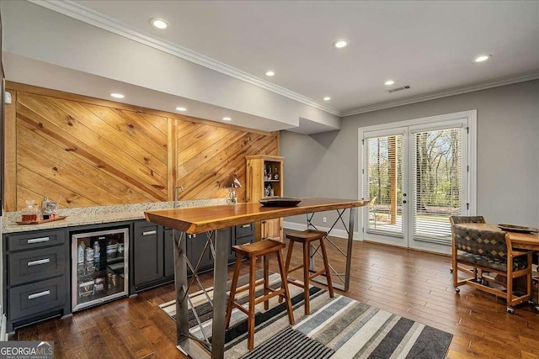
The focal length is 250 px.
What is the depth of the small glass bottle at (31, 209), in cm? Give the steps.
Endpoints: (30, 199), (30, 222)
Real span ≈ 23.3 cm
Span in the image = 222 − 199 = 23 px
Depth = focal length × real span / span in the image = 250 × 23.3 / 23 = 253.3 cm
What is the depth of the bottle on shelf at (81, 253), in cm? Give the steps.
Endpoints: (81, 241), (80, 264)
Real span ≈ 24.9 cm
Span in the image = √((81 − 80)² + (264 − 241)²) = 23 px
Depth = focal length × real span / span in the image = 250 × 24.9 / 23 = 270.7 cm
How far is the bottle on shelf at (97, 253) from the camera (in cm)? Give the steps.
Endpoints: (96, 240), (96, 262)
Real span ≈ 25.6 cm
Span in the image = 262 − 240 = 22 px
Depth = focal length × real span / span in the image = 250 × 25.6 / 22 = 290.9 cm
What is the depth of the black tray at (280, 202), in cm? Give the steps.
Endpoints: (258, 201), (301, 201)
Real span ≈ 37.8 cm
Span in the image = 301 − 258 = 43 px
Depth = focal length × real span / span in the image = 250 × 37.8 / 43 = 219.8 cm
